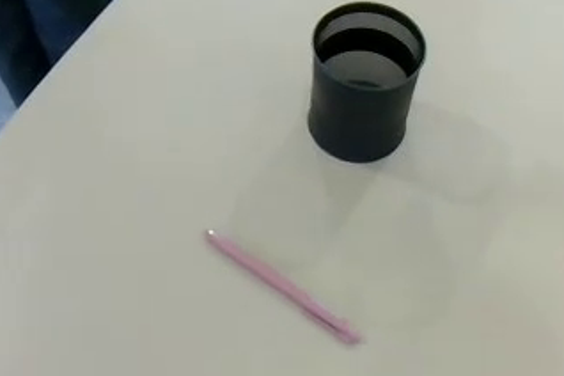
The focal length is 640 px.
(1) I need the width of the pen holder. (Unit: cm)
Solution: 7.1
